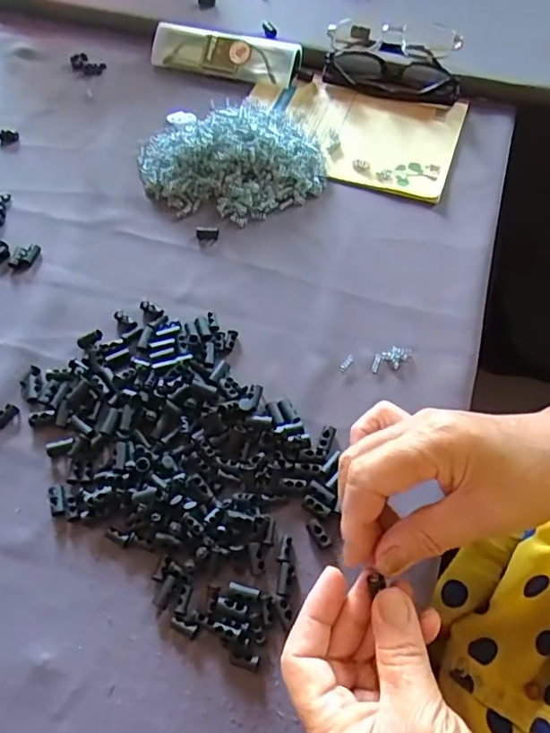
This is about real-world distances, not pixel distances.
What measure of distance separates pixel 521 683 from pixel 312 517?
0.181m

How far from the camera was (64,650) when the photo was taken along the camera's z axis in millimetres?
322

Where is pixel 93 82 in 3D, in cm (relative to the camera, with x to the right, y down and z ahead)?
(-19.2, -29.9, 59.6)

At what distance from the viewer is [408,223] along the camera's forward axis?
481 millimetres

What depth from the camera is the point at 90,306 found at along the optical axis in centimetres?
44.4

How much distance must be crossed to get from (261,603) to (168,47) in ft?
1.818

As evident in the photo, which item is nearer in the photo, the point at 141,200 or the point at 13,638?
the point at 13,638

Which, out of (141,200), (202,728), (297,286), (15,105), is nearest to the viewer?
(202,728)

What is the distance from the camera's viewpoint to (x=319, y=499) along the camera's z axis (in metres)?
0.356

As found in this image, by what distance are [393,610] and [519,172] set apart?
18.89 inches

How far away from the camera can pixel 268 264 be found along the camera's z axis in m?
0.461

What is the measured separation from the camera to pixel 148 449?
37.2cm

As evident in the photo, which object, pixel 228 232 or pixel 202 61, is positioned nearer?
pixel 228 232

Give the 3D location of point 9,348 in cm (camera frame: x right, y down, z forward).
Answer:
(-20.0, -1.4, 42.4)

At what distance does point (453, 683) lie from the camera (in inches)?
14.60

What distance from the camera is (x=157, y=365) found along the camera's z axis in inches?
16.02

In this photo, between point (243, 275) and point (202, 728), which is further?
point (243, 275)

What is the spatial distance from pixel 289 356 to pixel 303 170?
18.6 centimetres

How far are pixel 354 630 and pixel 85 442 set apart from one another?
208 mm

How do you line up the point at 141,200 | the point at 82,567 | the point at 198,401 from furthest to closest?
the point at 141,200 → the point at 198,401 → the point at 82,567

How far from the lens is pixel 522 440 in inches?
10.70

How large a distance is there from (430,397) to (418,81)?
34.0 centimetres

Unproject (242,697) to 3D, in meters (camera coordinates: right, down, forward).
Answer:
(-0.018, 0.180, 0.308)
